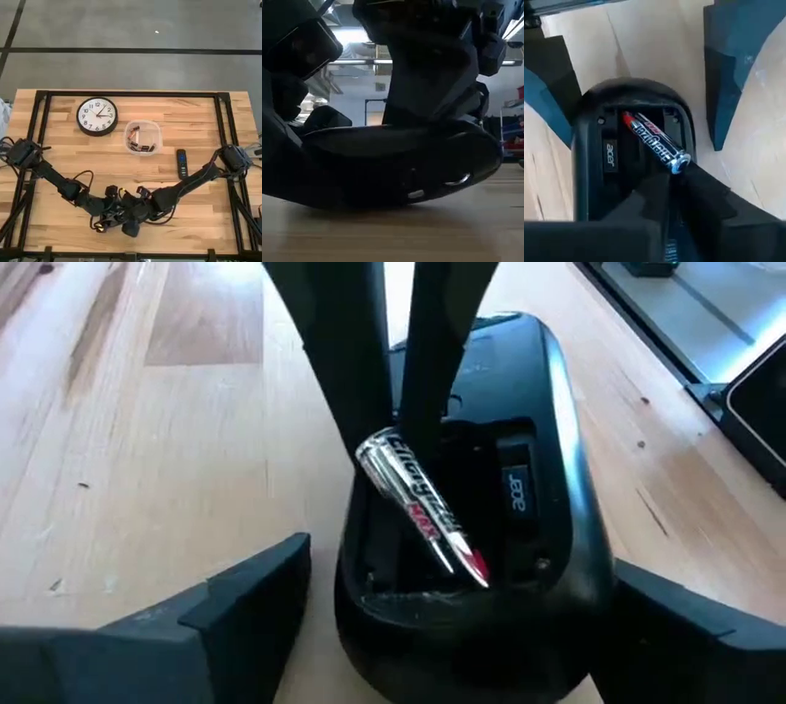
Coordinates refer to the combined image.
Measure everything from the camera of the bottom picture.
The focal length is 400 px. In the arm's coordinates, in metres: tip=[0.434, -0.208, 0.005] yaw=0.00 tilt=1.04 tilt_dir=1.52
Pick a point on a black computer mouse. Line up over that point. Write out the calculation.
Black computer mouse: pixel (554, 446)
Going straight down, the gripper lands at: (433, 555)
Error right in the picture ≈ 0.020 m
Error up in the picture ≈ 0.005 m
Picture right, in the arm's axes = (cos(yaw), sin(yaw)) = (cos(0.00), sin(0.00)) = (1.000, 0.000)
Picture up, in the arm's axes = (-sin(yaw), cos(yaw)) = (0.000, 1.000)
Move = error right × picture right + error up × picture up = 0.020 × (1.000, 0.000) + 0.005 × (0.000, 1.000) = (0.020, 0.005) m
Target = tip + move = (0.434, -0.208) + (0.020, 0.005) = (0.454, -0.203) m
Length of the move = √(0.020² + 0.005²) = 0.021 m
Already lined up (within 0.02 m)? 0.021 ≥ 0.02, so no
